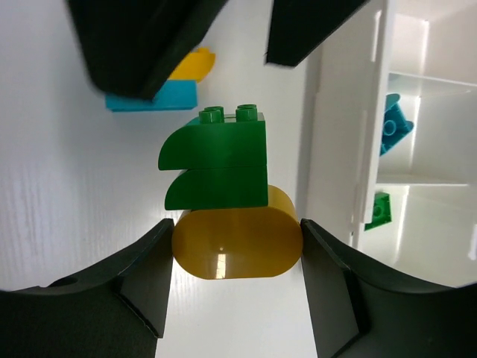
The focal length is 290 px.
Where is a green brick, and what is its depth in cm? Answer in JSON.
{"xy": [219, 188], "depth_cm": 12.8}
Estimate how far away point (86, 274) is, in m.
0.081
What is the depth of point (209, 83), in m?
0.246
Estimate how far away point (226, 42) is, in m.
0.245
